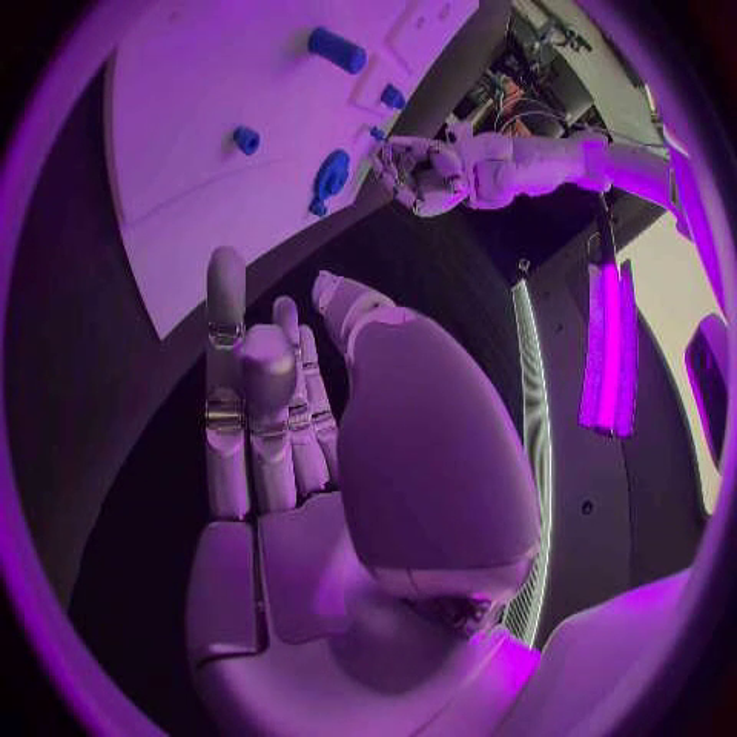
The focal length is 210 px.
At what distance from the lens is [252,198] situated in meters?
0.148

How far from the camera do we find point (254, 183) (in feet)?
0.446

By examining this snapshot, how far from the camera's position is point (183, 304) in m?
0.145

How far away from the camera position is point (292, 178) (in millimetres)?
176

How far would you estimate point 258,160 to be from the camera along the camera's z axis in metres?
0.121

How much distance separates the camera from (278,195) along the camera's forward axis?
0.178 metres

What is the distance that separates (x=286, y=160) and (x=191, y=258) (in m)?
0.110

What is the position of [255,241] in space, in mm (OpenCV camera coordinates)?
(-122, -112, 197)

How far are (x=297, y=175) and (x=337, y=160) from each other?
63 millimetres

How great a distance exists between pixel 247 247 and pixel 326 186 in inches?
4.79

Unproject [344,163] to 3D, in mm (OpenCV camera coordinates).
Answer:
(-26, -215, 221)

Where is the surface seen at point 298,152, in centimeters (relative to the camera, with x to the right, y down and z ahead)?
(-6.3, -16.6, 15.3)

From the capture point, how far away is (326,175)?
0.210 metres

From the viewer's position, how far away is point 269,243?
0.738 ft

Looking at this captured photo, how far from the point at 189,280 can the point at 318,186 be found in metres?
0.175

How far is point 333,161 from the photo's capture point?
0.204 metres
